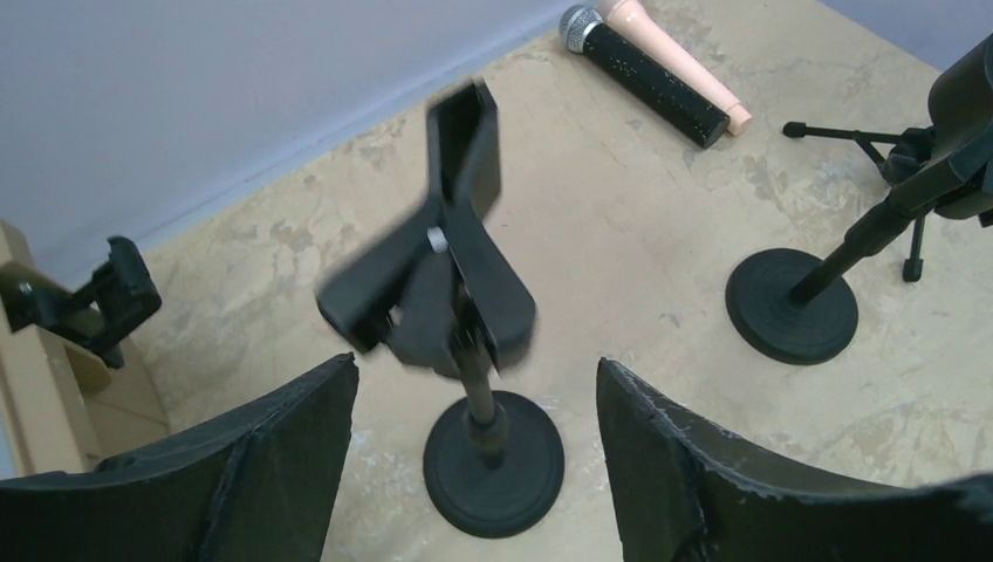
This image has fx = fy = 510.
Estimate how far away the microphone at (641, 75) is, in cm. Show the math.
Actual size ~ 3.9 cm
Endpoints: (629, 91), (653, 61)
Apparent size = sqrt((653 - 629)**2 + (91 - 61)**2) = 38 px
Distance = focal length * actual size / apparent size = 510 * 3.9 / 38 = 52.3 cm
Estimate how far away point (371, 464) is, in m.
0.397
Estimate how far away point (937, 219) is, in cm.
49.0
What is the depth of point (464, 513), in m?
0.368
